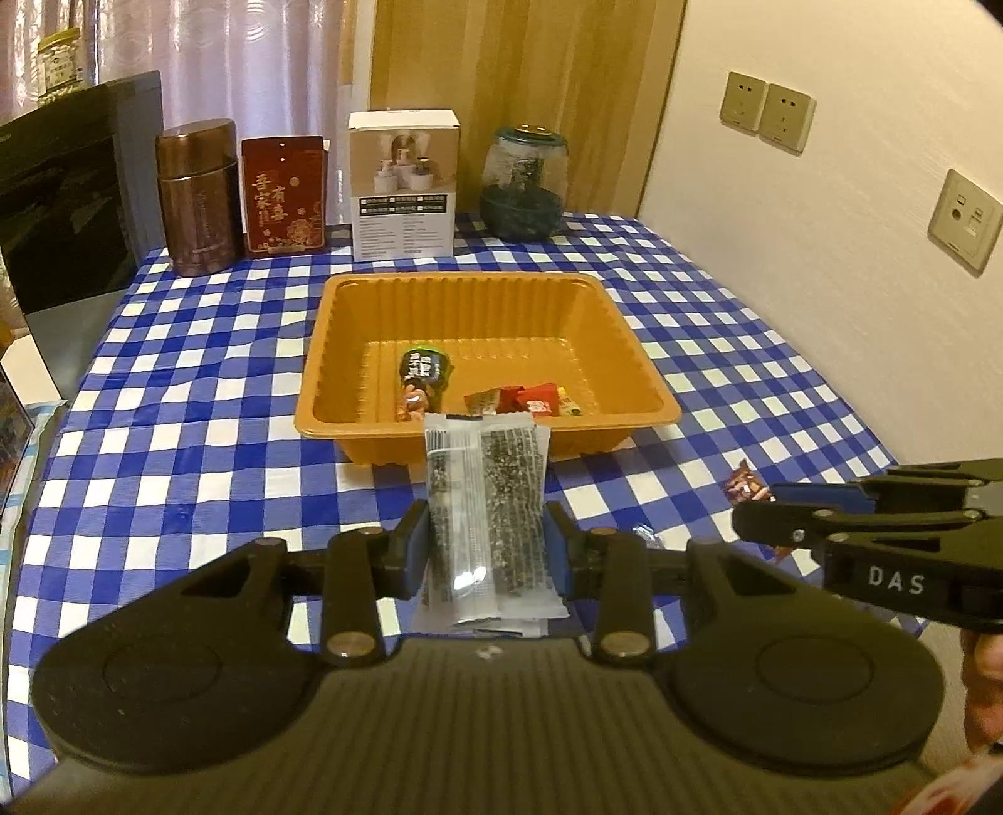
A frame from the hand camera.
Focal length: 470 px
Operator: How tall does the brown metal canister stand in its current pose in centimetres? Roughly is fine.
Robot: 19 cm
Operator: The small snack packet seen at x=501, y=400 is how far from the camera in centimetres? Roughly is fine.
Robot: 37 cm
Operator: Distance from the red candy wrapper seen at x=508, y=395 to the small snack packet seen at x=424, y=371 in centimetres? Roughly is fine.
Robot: 8 cm
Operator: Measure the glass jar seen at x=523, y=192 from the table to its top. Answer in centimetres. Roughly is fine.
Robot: 16 cm
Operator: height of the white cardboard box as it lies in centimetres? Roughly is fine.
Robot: 18 cm
